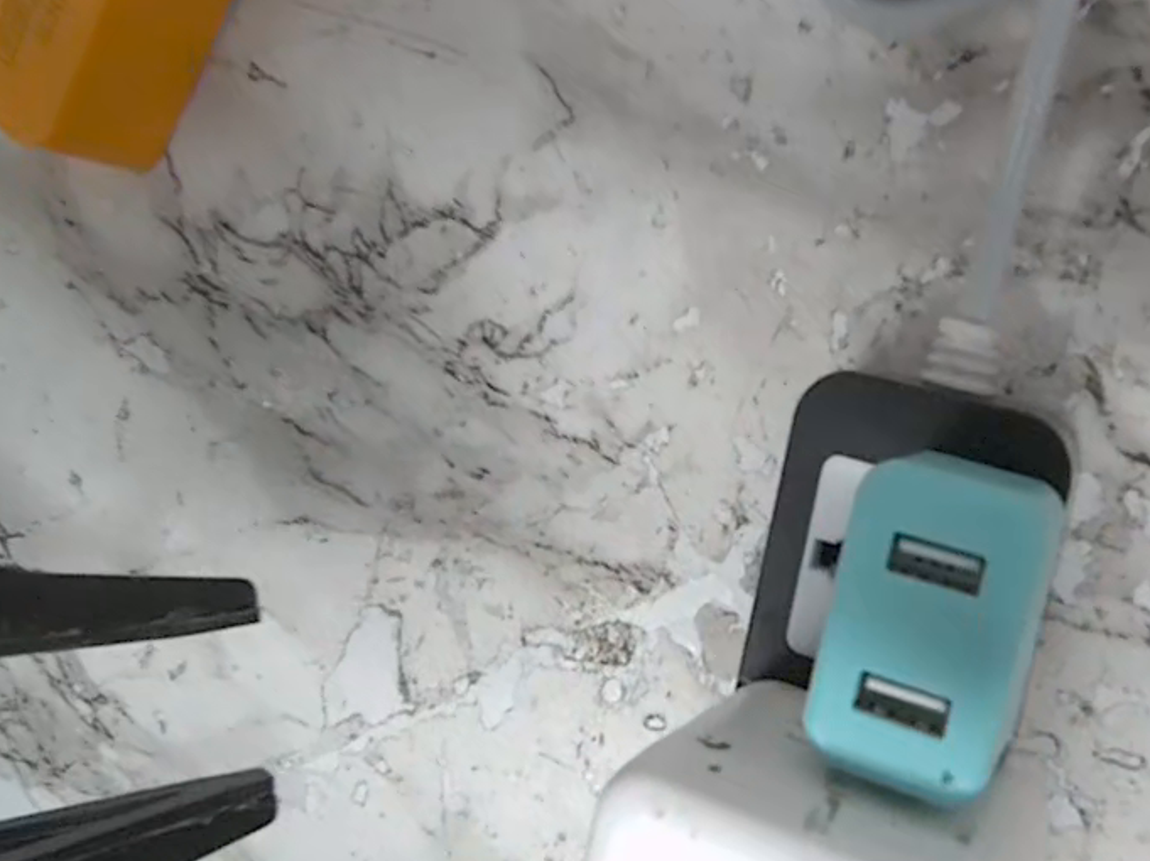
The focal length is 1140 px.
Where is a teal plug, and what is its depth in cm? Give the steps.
Pixel: (958, 529)
Endpoints: (891, 787), (972, 463)
Apparent size = sqrt((972 - 891)^2 + (787 - 463)^2) = 334 px
Actual size ≈ 4.2 cm
Depth = focal length * actual size / apparent size = 1140 * 4.2 / 334 = 14.3 cm
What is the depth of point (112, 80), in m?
0.258
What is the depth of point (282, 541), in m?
0.276
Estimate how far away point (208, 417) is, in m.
0.282
